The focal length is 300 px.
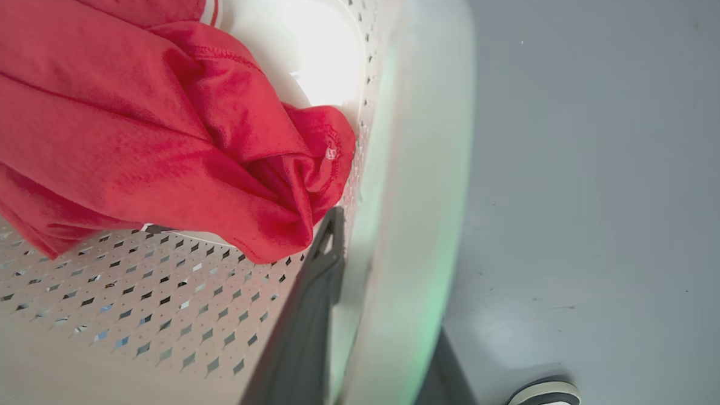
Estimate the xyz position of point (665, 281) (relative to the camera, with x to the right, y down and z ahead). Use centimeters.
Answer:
(52.1, 13.5, 50.5)

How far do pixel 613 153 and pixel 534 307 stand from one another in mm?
282

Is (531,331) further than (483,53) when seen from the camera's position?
Yes

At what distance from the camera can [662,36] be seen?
1.263 ft

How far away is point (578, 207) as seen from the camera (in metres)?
0.473

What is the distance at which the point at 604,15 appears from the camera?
1.247 feet

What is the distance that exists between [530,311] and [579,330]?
0.104 meters

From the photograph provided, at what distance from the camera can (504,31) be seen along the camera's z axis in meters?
0.393

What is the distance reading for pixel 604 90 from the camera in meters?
0.414

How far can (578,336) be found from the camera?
55.4 cm

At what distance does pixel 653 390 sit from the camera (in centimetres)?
58.9

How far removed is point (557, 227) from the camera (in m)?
0.487

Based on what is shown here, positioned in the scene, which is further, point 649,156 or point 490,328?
point 490,328

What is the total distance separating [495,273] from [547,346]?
0.196 meters

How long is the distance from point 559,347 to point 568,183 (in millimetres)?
322

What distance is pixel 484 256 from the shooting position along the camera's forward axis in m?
0.511

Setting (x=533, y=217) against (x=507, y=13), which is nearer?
(x=507, y=13)

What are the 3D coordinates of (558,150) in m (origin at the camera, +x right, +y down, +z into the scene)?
(0.293, -0.077, 0.447)

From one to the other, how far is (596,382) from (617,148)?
46.8 cm

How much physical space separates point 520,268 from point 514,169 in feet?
0.573

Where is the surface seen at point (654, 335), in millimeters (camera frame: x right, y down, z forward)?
(546, 247, 547)
